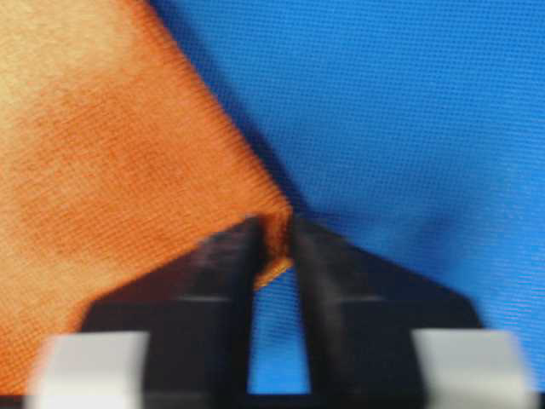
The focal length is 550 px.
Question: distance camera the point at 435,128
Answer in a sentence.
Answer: The point at 435,128 appears at a camera distance of 17.5cm.

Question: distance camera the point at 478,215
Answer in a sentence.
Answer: The point at 478,215 appears at a camera distance of 17.6cm.

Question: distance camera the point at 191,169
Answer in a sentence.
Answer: The point at 191,169 appears at a camera distance of 18.0cm.

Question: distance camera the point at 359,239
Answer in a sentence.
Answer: The point at 359,239 appears at a camera distance of 18.0cm.

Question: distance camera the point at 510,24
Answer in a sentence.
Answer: The point at 510,24 appears at a camera distance of 17.1cm.

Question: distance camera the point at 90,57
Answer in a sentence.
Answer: The point at 90,57 appears at a camera distance of 17.9cm.

